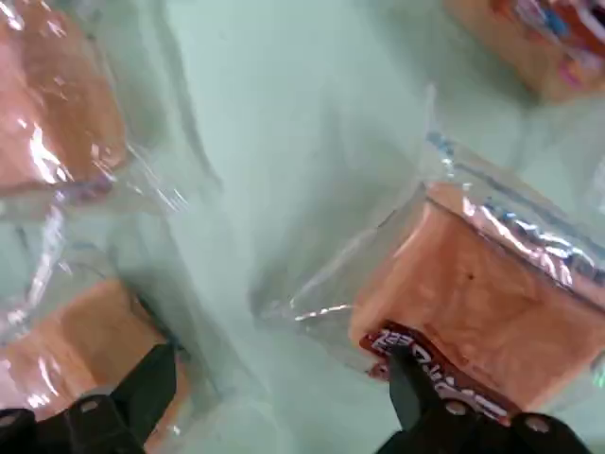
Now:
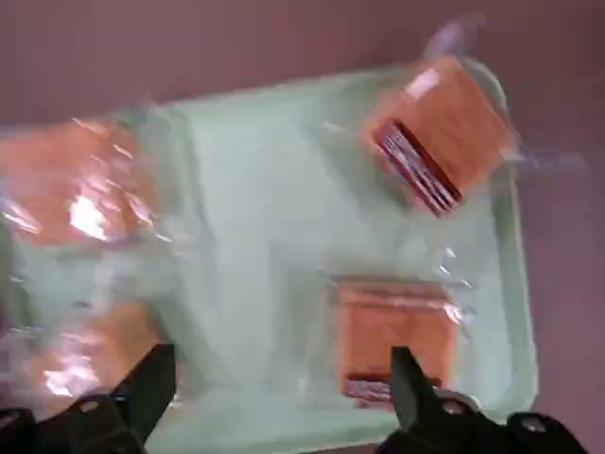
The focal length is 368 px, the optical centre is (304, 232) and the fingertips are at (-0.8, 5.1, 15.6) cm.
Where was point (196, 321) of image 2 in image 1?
[195, 295]
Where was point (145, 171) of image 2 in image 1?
[93, 71]
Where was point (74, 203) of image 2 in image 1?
out of view
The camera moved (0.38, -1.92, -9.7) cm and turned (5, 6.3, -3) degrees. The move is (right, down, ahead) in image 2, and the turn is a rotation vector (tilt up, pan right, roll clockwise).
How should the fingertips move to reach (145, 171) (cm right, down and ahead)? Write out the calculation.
Same point in image 1: (93, 71)
Lens distortion: small
With the camera's turn undone = (93, 71) rotated by (-5, -6.3, 3) degrees = (53, 86)
Shift in x = 53 - 145 = -92 px
Pixels from centre = 53 - 304 = -251 px
Depth = (focal length * move right - pixels from centre * move ahead) / shift = (368 * 0.38 - (-251) * (-9.7)) / (-92) = (139.84 - 2434.7) / (-92) = -2294.86 / (-92) = 24.9 cm
Right of the camera = (x - centre x) * depth / focal length = (145 - 304) * 24.9 / 368 = -10.8 cm
Down from the camera = (y - centre y) * depth / focal length = (171 - 232) * 24.9 / 368 = -4.1 cm
From the fingertips = (right, down, depth) - fingertips = (-10.8, -4.1, 24.9) - (-0.8, 5.1, 15.6) = (-10.0, -9.2, 9.3) cm
Between the fingers? no
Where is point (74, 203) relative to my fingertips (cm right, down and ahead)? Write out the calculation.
Same point in image 1: out of view, so can't triangulate
Estimated depth ~ 22.5 cm
Right of the camera = (x - centre x) * depth / focal length = (74 - 304) * 22.5 / 368 = -14.1 cm
Down from the camera = (y - centre y) * depth / focal length = (203 - 232) * 22.5 / 368 = -1.8 cm
From the fingertips = (right, down, depth) - fingertips = (-14.1, -1.8, 22.5) - (-0.8, 5.1, 15.6) = (-13.3, -6.9, 6.9) cm
Between the fingers? no
